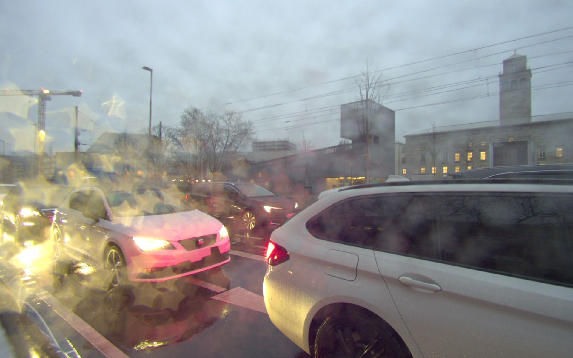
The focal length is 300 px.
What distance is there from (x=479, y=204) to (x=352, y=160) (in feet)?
142

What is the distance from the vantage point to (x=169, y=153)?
63135 millimetres

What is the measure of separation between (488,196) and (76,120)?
40.8 metres

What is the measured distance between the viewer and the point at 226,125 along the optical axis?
7741 cm

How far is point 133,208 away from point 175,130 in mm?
61014

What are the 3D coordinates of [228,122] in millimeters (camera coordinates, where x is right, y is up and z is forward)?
(-14338, 14464, 79126)

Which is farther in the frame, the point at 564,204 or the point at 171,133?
the point at 171,133

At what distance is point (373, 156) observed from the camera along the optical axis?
4327cm

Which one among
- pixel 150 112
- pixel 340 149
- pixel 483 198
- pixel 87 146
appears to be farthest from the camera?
pixel 340 149

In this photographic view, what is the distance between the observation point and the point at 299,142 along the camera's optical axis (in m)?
26.2

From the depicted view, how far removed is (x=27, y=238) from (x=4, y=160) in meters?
59.3

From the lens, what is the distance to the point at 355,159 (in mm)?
43548

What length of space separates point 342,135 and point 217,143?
3606 cm

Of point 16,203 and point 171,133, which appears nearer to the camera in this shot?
point 16,203

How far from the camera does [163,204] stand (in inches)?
249

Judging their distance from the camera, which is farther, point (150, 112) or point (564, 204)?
point (150, 112)

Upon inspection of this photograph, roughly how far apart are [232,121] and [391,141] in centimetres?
4489

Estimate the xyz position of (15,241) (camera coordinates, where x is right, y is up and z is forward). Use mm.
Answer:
(-7915, -1827, 8854)

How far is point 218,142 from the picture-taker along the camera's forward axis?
73531 mm

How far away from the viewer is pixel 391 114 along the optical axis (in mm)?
48368

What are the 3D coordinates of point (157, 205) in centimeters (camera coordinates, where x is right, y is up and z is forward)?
(-257, -55, 611)

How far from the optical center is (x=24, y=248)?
860 centimetres

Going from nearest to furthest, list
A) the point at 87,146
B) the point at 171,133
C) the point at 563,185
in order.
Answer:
the point at 563,185 < the point at 87,146 < the point at 171,133
